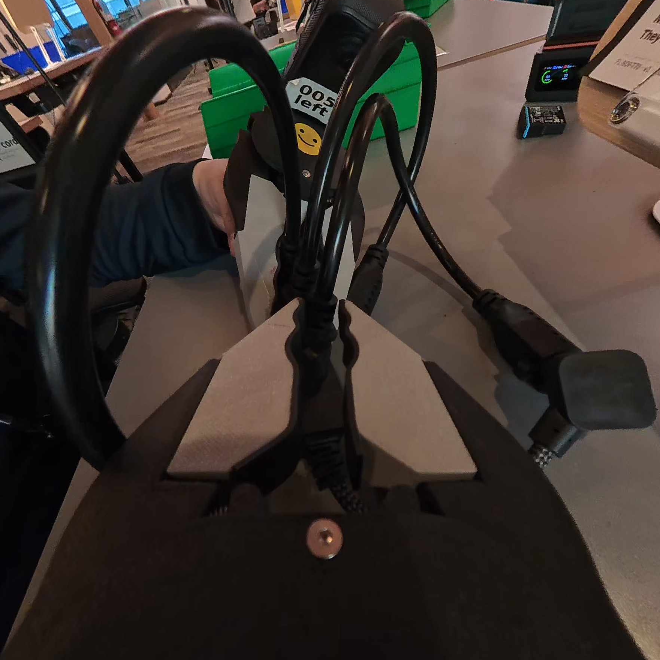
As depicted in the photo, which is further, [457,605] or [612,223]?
[612,223]

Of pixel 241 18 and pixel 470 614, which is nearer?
pixel 470 614

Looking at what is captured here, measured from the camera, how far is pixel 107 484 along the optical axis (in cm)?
6.0

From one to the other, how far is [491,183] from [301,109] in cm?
20.9

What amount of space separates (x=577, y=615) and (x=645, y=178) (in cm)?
36.4

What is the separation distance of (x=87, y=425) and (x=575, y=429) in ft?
0.566

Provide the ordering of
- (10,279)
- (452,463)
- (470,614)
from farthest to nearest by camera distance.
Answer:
1. (10,279)
2. (452,463)
3. (470,614)

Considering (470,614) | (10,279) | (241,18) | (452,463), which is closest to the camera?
(470,614)

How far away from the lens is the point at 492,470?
65 millimetres

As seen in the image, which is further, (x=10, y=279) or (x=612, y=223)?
(x=10, y=279)

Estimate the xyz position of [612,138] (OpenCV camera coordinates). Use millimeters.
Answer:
(167, -113, 184)

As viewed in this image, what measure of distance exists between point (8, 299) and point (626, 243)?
72.9cm

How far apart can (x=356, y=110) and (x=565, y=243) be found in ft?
0.917

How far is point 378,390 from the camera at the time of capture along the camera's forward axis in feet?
0.279

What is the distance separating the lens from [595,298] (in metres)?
0.203

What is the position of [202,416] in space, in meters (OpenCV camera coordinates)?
(-0.032, 0.022, 0.075)

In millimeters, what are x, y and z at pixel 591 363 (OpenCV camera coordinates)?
(112, 15, 132)

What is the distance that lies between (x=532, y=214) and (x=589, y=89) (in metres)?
0.087

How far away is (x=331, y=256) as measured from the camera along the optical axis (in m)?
0.132

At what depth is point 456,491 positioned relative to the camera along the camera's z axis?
0.061m

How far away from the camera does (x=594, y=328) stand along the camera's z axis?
0.625ft

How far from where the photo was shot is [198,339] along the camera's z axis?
10.03 inches

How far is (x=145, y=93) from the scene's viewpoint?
55 millimetres
